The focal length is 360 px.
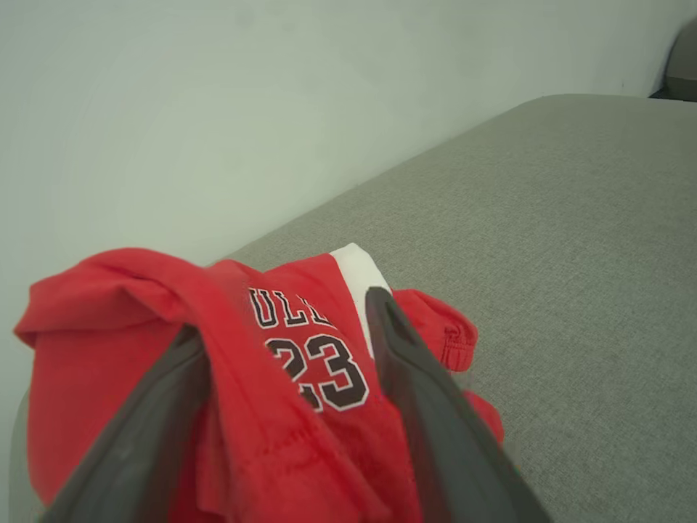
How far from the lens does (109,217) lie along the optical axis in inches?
15.19

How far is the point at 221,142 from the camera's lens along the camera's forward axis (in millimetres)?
424

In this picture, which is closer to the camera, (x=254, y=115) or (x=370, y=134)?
(x=254, y=115)

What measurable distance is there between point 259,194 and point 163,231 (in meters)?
0.133

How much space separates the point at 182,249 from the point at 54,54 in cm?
23.3

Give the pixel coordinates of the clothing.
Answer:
(311, 363)

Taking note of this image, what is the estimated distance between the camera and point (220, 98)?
402 mm

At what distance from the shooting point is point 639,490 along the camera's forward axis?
0.166 meters

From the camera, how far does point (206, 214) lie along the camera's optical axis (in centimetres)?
45.2

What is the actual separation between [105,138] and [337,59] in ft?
0.940

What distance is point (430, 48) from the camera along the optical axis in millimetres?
519

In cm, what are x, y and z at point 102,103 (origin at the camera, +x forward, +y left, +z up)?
(33.8, 24.2, 15.7)

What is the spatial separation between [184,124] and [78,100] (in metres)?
0.102

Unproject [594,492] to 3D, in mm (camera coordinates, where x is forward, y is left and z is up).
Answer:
(167, -116, -109)

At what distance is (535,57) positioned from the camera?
635mm

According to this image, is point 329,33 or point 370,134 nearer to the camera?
point 329,33

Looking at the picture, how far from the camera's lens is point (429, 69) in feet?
1.754

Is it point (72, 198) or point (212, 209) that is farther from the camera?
point (212, 209)
